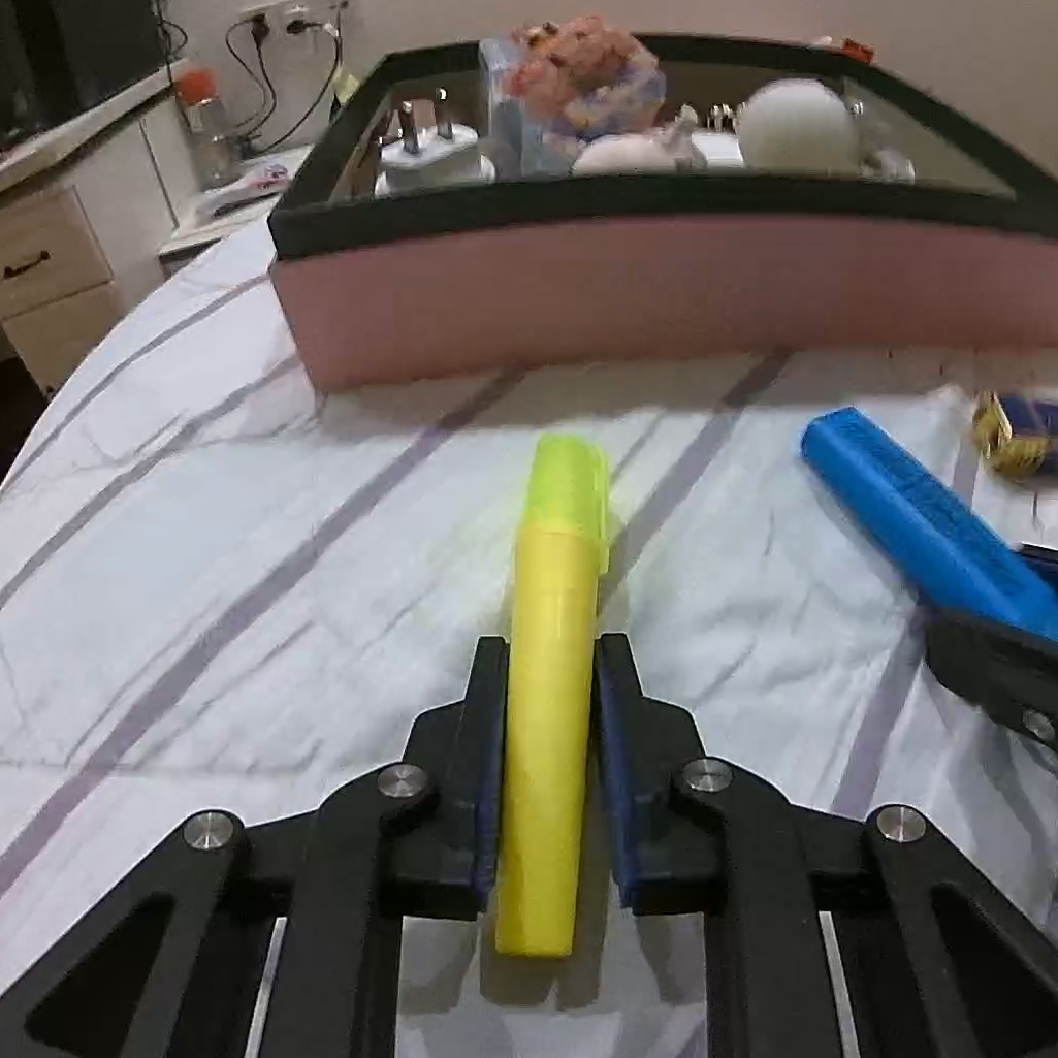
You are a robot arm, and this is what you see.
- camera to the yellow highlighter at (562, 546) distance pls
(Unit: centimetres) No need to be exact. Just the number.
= 12
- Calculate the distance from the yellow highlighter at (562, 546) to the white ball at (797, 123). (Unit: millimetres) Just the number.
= 156
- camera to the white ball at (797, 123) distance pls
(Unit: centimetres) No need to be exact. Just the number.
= 17
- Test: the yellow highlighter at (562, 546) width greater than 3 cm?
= Nope.
